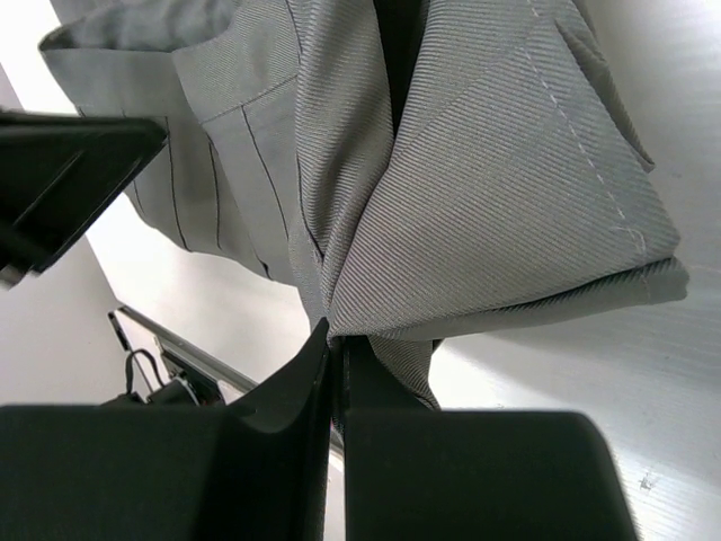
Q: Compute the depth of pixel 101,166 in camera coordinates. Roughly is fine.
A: Around 9 inches
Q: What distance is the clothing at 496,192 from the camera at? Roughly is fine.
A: Around 4 inches
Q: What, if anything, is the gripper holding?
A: The gripper is pinching a piece of grey fabric.
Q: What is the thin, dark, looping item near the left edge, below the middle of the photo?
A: A black cable
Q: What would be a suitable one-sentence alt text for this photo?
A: A black robot gripper grasps a bunched-up grey garment above a pale surface.
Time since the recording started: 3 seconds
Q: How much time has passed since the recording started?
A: 3 seconds
